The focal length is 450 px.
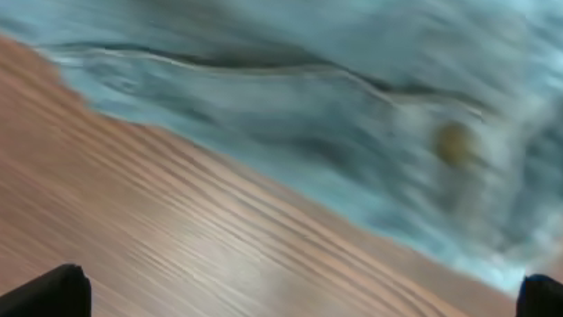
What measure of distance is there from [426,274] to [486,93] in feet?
0.336

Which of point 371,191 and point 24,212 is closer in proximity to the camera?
point 371,191

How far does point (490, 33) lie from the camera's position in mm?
193

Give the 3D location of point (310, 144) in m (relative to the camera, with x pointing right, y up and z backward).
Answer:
(0.015, 0.007, -0.227)

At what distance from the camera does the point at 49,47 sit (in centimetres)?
23.2

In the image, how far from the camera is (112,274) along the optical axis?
0.913ft

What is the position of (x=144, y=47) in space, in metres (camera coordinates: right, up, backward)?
(-0.067, 0.055, -0.223)

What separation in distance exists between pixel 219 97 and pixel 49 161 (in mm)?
108

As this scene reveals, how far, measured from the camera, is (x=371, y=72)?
208mm

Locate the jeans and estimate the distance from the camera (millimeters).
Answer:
(345, 47), 206 millimeters

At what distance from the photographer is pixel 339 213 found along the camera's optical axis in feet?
0.781

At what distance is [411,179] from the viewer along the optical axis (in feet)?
0.735

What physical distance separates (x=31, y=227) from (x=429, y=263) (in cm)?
23.1

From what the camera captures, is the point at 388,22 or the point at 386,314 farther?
the point at 386,314

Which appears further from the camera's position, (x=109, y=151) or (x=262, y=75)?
(x=109, y=151)

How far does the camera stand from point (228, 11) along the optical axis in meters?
0.210

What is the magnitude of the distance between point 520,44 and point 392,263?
0.420ft

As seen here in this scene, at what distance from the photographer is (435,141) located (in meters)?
0.215
